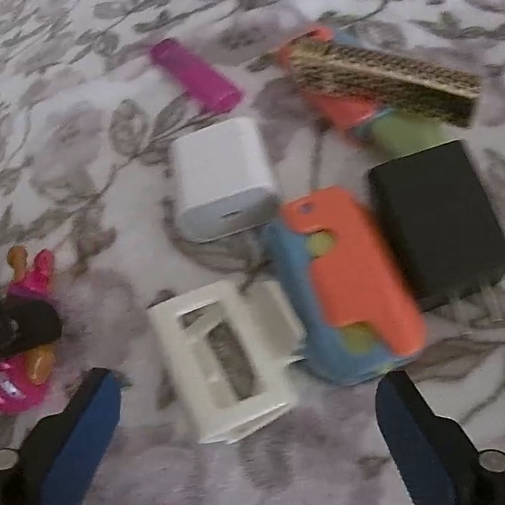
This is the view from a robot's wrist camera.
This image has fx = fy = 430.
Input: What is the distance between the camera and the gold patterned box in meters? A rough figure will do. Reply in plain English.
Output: The estimated depth of the gold patterned box from the camera is 0.16 m.
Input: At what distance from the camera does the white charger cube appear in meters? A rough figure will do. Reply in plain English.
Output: The camera is separated from the white charger cube by 0.17 m.
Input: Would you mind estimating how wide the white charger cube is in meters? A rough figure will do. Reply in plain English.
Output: The real width of the white charger cube is roughly 0.04 m.
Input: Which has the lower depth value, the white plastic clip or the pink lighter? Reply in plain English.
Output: In this photo, of the white plastic clip and the pink lighter, the one closer to the camera is the white plastic clip.
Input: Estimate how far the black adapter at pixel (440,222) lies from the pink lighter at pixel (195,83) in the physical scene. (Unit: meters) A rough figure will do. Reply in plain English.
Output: Taking depth into account, the pink lighter and the black adapter are 0.16 m apart.
